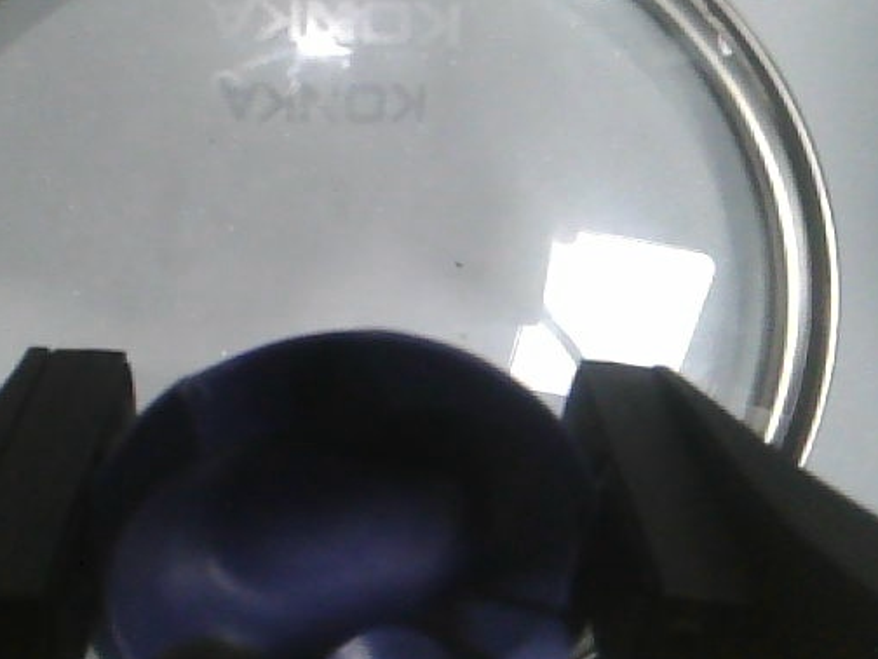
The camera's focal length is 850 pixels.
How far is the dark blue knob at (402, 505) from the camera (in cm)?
9.2
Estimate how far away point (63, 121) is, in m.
0.141
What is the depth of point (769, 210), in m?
0.149
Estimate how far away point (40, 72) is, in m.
0.139
